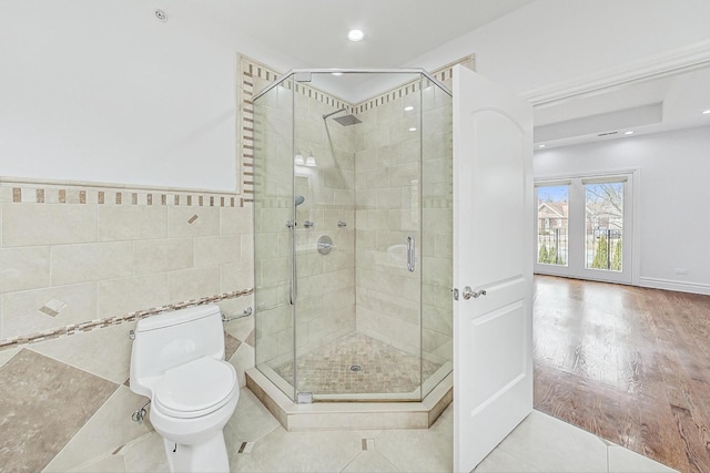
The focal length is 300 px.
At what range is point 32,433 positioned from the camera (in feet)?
4.59

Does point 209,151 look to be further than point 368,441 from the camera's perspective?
Yes

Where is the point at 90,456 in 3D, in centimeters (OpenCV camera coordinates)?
(-135, 112, 154)

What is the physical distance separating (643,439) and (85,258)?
10.3 ft

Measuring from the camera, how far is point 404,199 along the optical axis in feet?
8.27

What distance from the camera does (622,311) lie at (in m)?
3.83

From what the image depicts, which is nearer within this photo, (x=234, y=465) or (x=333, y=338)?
(x=234, y=465)

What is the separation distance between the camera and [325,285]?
263cm

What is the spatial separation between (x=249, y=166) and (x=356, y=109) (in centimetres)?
118

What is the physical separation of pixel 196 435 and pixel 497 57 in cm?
273

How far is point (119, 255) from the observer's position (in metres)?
1.63

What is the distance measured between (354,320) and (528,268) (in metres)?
1.55

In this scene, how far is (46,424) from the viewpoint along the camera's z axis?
1434 millimetres

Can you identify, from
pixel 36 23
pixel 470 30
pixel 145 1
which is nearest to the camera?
pixel 36 23

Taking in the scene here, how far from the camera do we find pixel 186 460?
1344 mm

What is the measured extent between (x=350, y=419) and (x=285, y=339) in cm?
73

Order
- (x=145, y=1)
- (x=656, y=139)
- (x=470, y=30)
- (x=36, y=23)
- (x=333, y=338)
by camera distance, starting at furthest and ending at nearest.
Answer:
(x=656, y=139) → (x=333, y=338) → (x=470, y=30) → (x=145, y=1) → (x=36, y=23)

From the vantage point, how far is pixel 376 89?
2.60 m

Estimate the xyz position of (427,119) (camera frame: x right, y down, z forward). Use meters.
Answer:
(0.55, -0.89, 2.30)

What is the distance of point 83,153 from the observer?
1.53m

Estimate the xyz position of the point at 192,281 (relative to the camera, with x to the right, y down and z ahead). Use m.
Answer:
(-1.03, 0.29, 1.92)

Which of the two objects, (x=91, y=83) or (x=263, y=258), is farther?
(x=263, y=258)

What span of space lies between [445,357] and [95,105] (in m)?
2.62
